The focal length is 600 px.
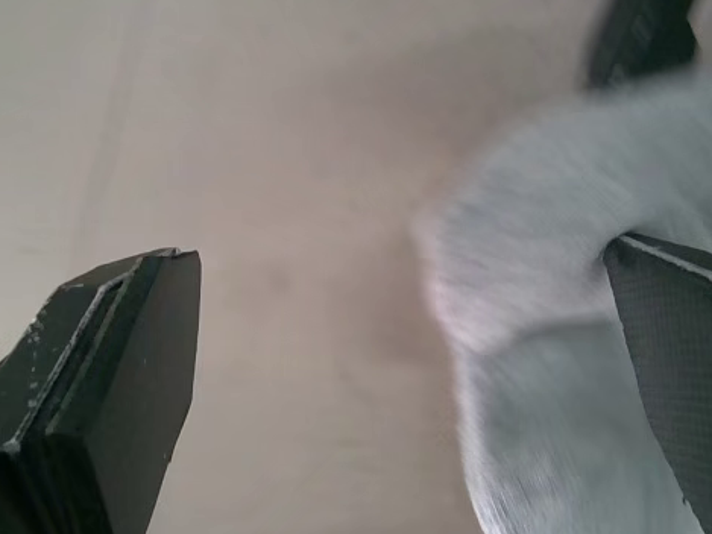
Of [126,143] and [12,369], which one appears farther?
[126,143]

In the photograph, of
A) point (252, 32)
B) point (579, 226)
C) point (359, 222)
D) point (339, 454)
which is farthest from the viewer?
point (252, 32)

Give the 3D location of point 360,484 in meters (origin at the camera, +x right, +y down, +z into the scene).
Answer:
(0.001, 0.045, 0.128)

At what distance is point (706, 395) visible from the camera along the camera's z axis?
3.02 inches

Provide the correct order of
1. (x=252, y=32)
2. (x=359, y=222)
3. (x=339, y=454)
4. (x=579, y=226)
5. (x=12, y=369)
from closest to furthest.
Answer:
1. (x=12, y=369)
2. (x=579, y=226)
3. (x=339, y=454)
4. (x=359, y=222)
5. (x=252, y=32)

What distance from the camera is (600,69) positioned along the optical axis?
0.461 feet

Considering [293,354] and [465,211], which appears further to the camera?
[293,354]

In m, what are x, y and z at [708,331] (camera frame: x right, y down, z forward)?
(0.044, 0.008, 0.076)

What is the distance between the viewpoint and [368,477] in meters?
0.129

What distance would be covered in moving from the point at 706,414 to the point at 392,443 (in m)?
0.070

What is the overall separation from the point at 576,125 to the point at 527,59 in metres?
0.088

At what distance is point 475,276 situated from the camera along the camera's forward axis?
10.9 cm

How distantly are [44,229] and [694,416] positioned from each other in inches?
7.07

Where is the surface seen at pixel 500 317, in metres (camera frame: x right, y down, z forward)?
(0.026, 0.009, 0.111)

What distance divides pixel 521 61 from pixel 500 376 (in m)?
0.115

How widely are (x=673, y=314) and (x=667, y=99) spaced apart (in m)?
0.052

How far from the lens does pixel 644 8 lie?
13.2 centimetres

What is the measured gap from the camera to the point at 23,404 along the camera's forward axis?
61mm

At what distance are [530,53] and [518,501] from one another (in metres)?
0.138

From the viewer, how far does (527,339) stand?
11.3 centimetres

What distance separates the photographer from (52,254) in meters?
0.180

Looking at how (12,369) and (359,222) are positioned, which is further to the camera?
(359,222)

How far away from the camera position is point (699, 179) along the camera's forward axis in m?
0.109
